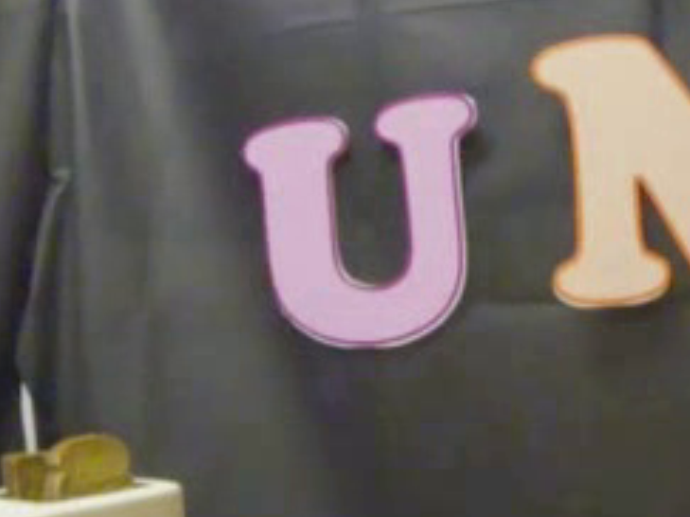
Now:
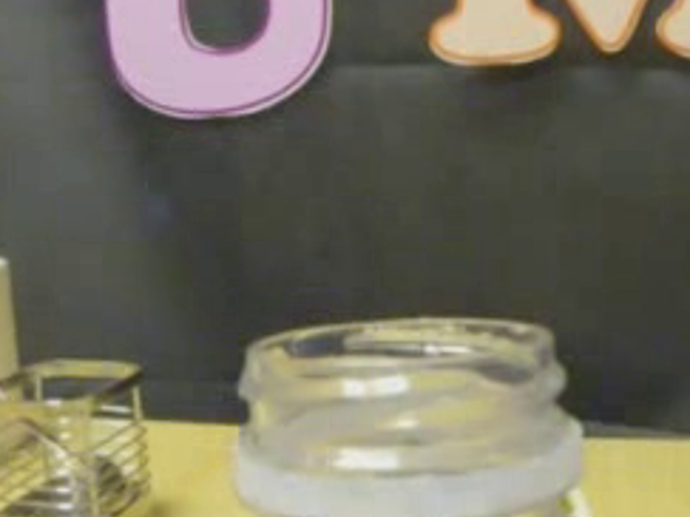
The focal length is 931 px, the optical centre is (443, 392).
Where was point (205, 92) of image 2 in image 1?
[358, 325]
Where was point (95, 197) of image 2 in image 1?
[259, 417]
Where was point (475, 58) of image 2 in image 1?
[595, 300]
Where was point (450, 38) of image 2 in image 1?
[571, 282]
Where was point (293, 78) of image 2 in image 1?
[435, 314]
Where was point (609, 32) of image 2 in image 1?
out of view
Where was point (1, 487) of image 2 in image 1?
out of view
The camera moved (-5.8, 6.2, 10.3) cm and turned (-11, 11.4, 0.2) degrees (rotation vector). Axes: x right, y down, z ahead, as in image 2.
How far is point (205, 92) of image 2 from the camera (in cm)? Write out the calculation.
Same point in image 1: (358, 325)
Lens distortion: too large to triangulate
Depth by eye ≈ 90.5 cm
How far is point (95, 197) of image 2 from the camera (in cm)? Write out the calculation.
Same point in image 1: (259, 417)
Lens distortion: too large to triangulate
Depth by eye ≈ 97.4 cm
